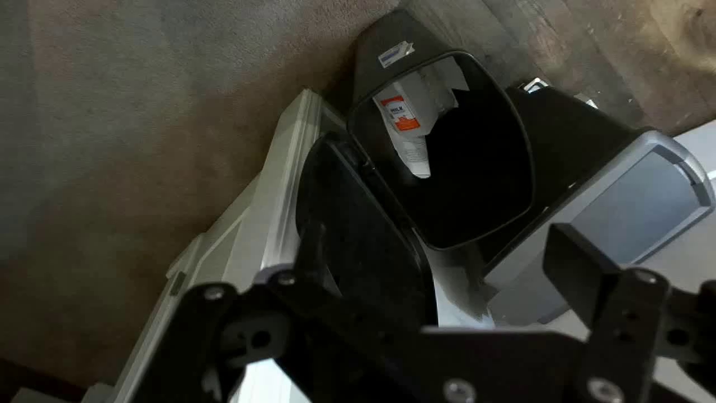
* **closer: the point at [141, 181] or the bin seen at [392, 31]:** bin seen at [392, 31]
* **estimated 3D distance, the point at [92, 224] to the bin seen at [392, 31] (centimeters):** 126
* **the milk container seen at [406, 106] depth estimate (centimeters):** 101
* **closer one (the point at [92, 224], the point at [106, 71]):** point at [106, 71]
